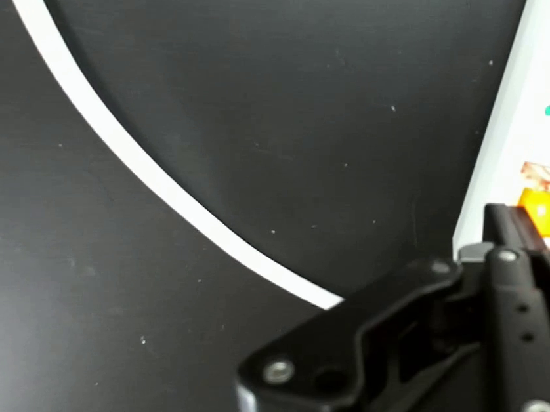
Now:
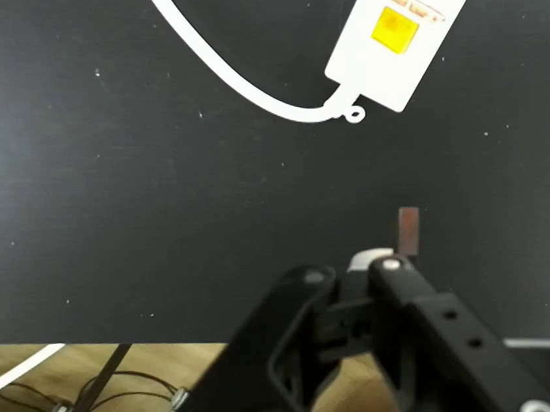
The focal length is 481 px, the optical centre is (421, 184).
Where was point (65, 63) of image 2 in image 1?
[107, 338]
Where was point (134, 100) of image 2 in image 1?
[189, 360]
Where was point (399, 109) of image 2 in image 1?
hidden
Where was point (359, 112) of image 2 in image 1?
hidden
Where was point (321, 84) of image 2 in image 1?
hidden
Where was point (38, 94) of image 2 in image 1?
[81, 375]
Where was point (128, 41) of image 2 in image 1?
[172, 301]
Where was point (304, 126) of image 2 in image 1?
hidden
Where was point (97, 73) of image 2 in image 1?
[143, 340]
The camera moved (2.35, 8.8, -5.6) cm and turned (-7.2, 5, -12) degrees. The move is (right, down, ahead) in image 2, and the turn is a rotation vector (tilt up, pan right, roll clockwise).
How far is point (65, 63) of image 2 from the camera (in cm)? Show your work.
In image 1: (107, 338)
Lens distortion: small
With the camera's turn undone = (107, 338) rotated by (7.2, -5, 12) degrees = (32, 207)
Parallax in y = 207 - 63 = 144 px
Pixels from centre = 207 - 184 = 23 px
Depth = (focal length × move down - pixels from centre × move ahead) / parallax = (481 × 8.8 - 23 × (-5.6)) / 144 = (4232.8 - (-128.8)) / 144 = 4361.6 / 144 = 30.3 cm
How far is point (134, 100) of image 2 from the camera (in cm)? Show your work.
In image 1: (189, 360)
Lens distortion: small
With the camera's turn undone = (189, 360) rotated by (7.2, -5, 12) degrees = (117, 245)
Parallax in y = 245 - 100 = 145 px
Pixels from centre = 245 - 184 = 61 px
Depth = (focal length × move down - pixels from centre × move ahead) / parallax = (481 × 8.8 - 61 × (-5.6)) / 145 = (4232.8 - (-341.6)) / 145 = 4574.4 / 145 = 31.5 cm
